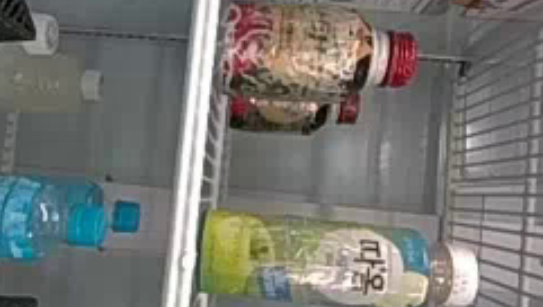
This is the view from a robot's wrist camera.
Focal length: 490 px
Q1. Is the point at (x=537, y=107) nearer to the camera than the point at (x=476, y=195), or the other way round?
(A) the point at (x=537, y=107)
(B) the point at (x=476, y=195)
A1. (A) the point at (x=537, y=107)

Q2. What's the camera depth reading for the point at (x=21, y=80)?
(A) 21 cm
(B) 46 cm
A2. (B) 46 cm

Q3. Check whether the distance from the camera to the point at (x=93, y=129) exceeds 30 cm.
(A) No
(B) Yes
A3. (B) Yes

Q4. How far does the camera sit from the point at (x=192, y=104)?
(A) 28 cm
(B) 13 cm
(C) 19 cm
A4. (A) 28 cm

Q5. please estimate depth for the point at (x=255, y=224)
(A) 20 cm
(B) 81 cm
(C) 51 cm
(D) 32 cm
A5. (D) 32 cm

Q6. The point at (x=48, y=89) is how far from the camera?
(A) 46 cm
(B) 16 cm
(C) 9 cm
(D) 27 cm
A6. (A) 46 cm

